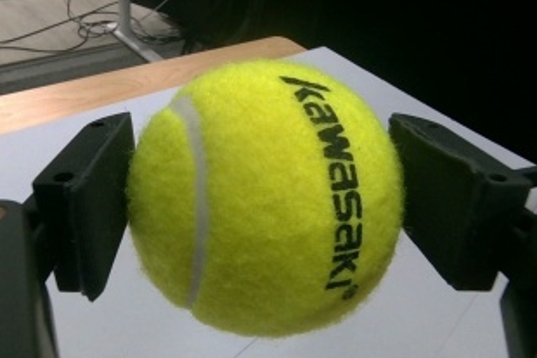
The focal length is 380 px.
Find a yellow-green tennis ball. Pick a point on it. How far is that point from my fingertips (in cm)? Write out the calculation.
Where the fingertips would meet: at (252, 155), depth ≈ 10.8 cm
Yellow-green tennis ball: at (264, 191), depth ≈ 7.6 cm
Forward = object depth - fingertip depth = 7.6 - 10.8 = -3.2 cm
Right of the fingertips ≈ 0.1 cm
Down from the fingertips ≈ 0.9 cm
Total distance = sqrt(forward^2 + right^2 + down^2) = sqrt((-3.2)^2 + 0.1^2 + 0.9^2) = 3.3 cm
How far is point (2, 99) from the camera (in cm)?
44.6
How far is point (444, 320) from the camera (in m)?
0.301
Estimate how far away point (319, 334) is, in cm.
27.2
